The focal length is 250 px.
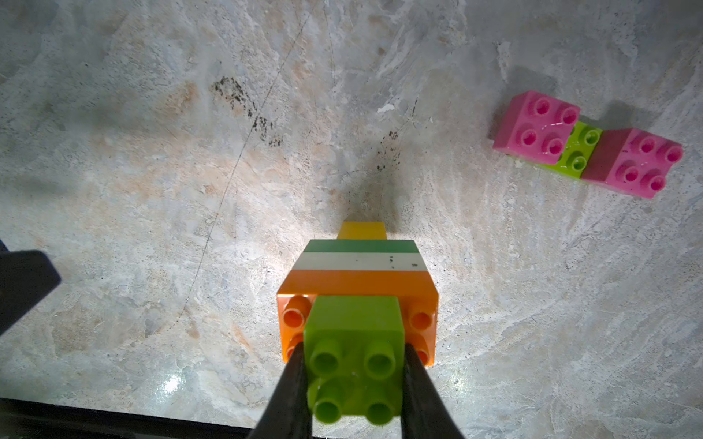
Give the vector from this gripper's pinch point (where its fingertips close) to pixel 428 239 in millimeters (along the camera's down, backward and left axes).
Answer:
(-34, -94, -53)

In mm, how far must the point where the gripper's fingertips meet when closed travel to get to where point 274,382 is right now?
170

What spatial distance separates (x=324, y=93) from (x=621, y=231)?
0.787 feet

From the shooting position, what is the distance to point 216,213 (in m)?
0.185

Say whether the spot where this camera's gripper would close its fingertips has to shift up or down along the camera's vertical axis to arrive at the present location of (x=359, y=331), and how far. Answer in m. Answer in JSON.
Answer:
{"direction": "up", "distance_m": 0.018}

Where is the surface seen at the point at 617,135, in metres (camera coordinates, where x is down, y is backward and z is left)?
(-0.046, -0.149, -0.157)

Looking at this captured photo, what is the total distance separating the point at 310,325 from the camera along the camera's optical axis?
0.078 metres

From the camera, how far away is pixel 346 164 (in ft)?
0.579

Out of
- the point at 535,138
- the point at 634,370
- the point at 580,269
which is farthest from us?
the point at 634,370

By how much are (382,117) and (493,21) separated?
86mm

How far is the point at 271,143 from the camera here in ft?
0.568

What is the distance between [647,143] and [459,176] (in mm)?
102

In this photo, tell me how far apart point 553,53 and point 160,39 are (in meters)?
0.253

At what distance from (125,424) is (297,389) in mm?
298

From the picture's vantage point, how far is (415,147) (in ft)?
0.570

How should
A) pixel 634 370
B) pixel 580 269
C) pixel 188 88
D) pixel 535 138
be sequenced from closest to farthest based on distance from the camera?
pixel 535 138
pixel 188 88
pixel 580 269
pixel 634 370

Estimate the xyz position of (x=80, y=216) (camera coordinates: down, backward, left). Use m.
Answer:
(0.000, -0.185, 0.208)

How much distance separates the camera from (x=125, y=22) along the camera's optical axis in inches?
6.15

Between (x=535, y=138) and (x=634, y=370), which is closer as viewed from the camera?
(x=535, y=138)

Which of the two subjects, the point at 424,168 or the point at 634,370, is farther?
the point at 634,370

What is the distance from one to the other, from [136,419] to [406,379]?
31.2 centimetres

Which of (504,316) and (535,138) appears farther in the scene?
(504,316)

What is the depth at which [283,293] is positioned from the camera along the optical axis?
9.4 cm

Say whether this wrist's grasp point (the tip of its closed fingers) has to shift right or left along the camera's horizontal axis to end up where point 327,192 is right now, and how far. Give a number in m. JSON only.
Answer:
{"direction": "left", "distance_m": 0.023}

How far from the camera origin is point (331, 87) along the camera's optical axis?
16.5 cm

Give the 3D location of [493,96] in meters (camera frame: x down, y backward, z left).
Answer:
(-0.075, -0.166, -0.090)

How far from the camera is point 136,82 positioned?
164mm
